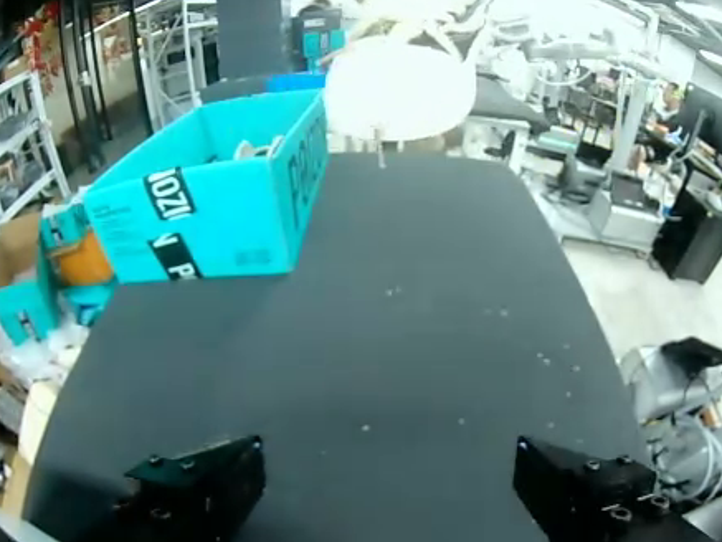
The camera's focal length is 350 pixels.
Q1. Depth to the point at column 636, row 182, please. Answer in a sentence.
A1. The distance between the lens and the point at column 636, row 182 is 1484 millimetres.

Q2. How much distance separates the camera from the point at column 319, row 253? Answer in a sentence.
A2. The point at column 319, row 253 has a depth from the camera of 470 millimetres.

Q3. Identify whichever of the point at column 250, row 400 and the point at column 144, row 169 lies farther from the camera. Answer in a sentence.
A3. Between the point at column 250, row 400 and the point at column 144, row 169, the greater distance from the camera belongs to the point at column 144, row 169.

